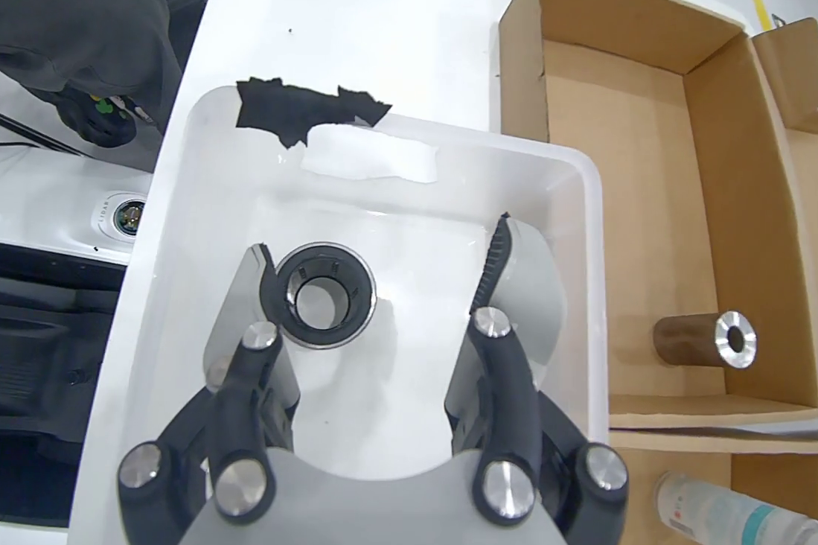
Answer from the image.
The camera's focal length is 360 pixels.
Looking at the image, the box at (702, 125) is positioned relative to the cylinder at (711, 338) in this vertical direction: up.
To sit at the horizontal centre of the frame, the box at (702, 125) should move left.
